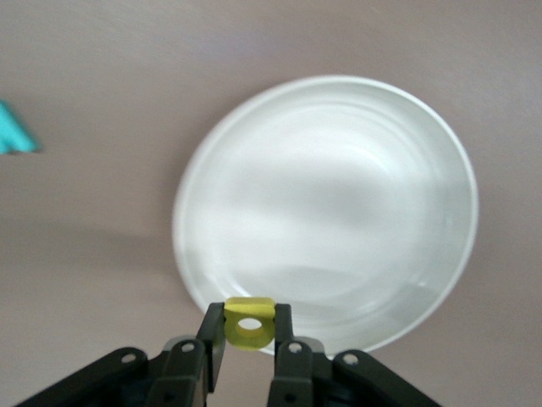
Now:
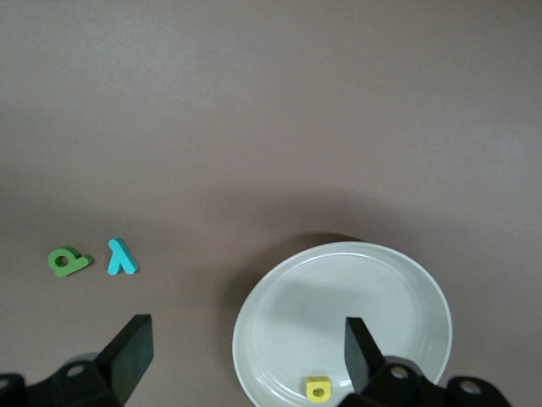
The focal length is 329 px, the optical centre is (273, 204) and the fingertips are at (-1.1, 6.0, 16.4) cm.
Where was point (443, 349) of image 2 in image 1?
[464, 233]
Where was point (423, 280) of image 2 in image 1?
[437, 137]
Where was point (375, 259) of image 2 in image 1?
[370, 114]
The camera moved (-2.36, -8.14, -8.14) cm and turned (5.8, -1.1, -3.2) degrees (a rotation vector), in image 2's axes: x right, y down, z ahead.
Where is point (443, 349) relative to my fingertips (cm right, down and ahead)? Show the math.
In image 1: (464, 233)
Lens distortion: small
With the camera's turn undone = (464, 233) rotated by (-5.8, 1.1, 3.2) degrees = (473, 279)
Parallax in y = 279 - 349 = -70 px
Pixels from centre = 279 - 204 = 75 px
Depth = (focal length * move down - pixels from centre * move ahead) / parallax = (329 * (-8.14) - 75 * (-8.14)) / (-70) = (-2678.06 - (-610.5)) / (-70) = -2067.56 / (-70) = 29.5 cm
Right of the camera ≈ 15.4 cm
Down from the camera ≈ 13.2 cm
Offset = (right, down, depth) - fingertips = (15.4, 13.2, 29.5) - (-1.1, 6.0, 16.4) = (16.5, 7.2, 13.1) cm
Between the fingers? no
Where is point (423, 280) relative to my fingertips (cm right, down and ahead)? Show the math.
In image 1: (437, 137)
Lens distortion: small
With the camera's turn undone = (437, 137) rotated by (-5.8, 1.1, 3.2) degrees = (445, 180)
Parallax in y = 180 - 280 = -100 px
Pixels from centre = 180 - 204 = -24 px
Depth = (focal length * move down - pixels from centre * move ahead) / parallax = (329 * (-8.14) - (-24) * (-8.14)) / (-100) = (-2678.06 - 195.36) / (-100) = -2873.42 / (-100) = 28.7 cm
Right of the camera = (x - centre x) * depth / focal length = (423 - 273) * 28.7 / 329 = 13.1 cm
Down from the camera = (y - centre y) * depth / focal length = (280 - 204) * 28.7 / 329 = 6.6 cm
Offset = (right, down, depth) - fingertips = (13.1, 6.6, 28.7) - (-1.1, 6.0, 16.4) = (14.2, 0.6, 12.3) cm
Between the fingers? no
